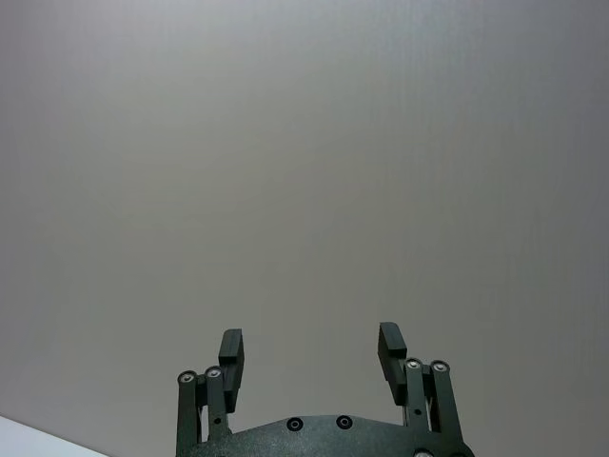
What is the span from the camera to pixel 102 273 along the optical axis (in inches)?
20.03

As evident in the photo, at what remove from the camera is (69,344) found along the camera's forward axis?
1.721 ft

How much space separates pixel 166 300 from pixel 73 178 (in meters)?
0.252

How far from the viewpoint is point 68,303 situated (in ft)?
1.750

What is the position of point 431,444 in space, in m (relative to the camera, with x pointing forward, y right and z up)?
(0.103, 0.036, -0.060)

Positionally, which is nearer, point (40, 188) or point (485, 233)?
point (485, 233)

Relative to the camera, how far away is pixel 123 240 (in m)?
0.497

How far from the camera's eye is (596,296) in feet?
0.931

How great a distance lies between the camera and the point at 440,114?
0.343 meters

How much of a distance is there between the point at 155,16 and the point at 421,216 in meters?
0.447

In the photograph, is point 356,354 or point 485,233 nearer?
point 485,233

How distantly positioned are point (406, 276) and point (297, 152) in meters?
0.171

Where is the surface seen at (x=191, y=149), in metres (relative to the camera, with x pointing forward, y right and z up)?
(0.461, -0.136, 0.097)

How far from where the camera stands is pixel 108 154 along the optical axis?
20.57 inches

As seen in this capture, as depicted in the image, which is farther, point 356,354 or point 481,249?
point 356,354

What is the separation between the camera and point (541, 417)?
0.958 feet

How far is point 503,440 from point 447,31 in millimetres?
359

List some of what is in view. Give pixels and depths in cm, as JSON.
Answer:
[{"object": "wall", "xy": [311, 344], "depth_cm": 37.8}]
